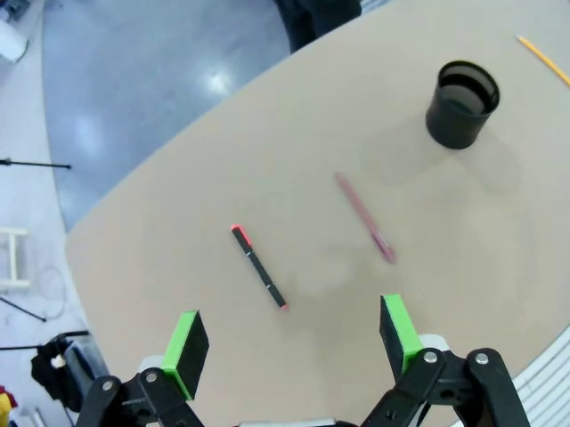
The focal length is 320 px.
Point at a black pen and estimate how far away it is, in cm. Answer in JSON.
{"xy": [259, 268], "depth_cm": 42.9}
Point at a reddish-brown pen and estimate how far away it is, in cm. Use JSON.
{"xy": [365, 218], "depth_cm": 41.7}
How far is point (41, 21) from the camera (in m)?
2.63
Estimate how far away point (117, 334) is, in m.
0.48
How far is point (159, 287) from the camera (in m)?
0.47
